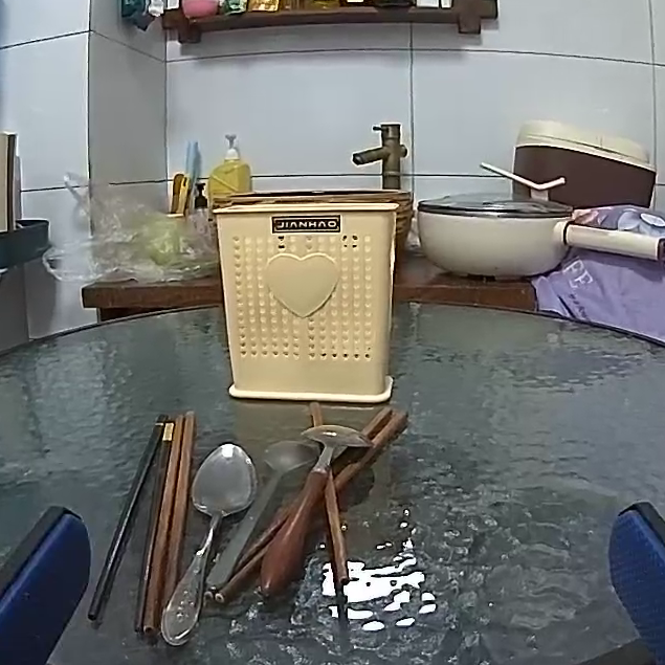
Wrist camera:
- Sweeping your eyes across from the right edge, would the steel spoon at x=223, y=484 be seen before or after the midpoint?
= after
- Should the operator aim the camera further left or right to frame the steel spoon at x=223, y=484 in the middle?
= left
